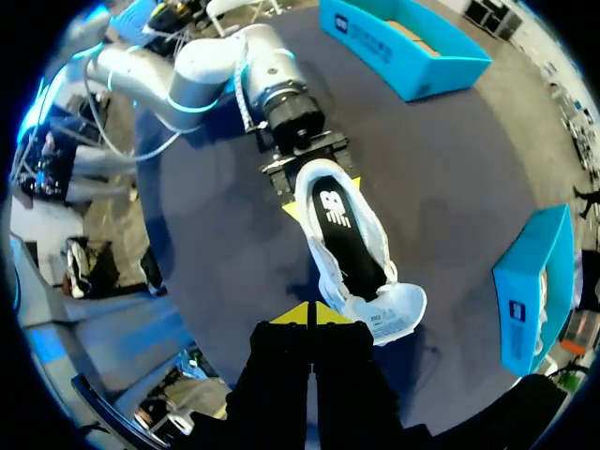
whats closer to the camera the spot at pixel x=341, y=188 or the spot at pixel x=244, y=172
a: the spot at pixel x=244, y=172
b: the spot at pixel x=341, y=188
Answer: b
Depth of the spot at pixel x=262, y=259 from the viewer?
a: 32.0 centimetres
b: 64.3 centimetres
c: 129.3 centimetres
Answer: a
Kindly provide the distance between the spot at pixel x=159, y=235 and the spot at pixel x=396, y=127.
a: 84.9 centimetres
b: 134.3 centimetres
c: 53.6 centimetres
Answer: c
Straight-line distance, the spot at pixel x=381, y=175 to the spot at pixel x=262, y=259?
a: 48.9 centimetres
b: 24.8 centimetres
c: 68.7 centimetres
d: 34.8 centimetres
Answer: b
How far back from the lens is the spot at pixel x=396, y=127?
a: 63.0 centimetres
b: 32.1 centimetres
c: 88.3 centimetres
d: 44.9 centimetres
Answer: b
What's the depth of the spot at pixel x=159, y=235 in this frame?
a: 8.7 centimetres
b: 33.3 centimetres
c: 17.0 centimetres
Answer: b
